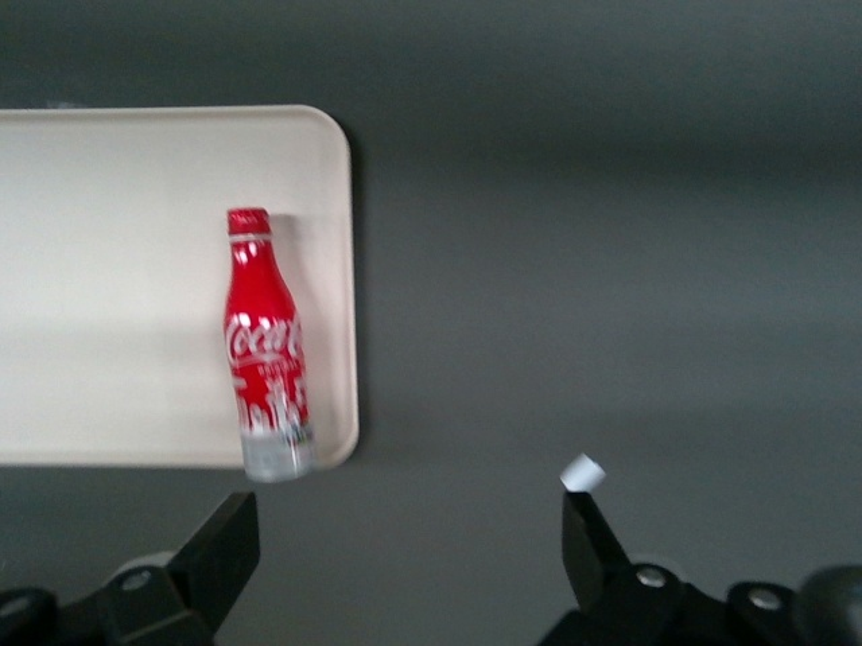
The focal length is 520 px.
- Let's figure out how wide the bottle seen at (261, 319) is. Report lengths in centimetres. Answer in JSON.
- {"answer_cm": 4.9}
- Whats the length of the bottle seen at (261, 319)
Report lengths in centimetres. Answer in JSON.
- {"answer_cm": 19.0}
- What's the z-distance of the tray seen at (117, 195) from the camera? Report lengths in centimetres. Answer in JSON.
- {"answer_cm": 38.4}
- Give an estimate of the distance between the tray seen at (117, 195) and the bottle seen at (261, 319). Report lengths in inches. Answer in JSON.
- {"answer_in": 6.1}
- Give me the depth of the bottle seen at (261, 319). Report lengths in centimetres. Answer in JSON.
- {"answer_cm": 35.0}
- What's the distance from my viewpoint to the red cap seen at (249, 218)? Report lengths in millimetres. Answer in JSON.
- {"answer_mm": 348}
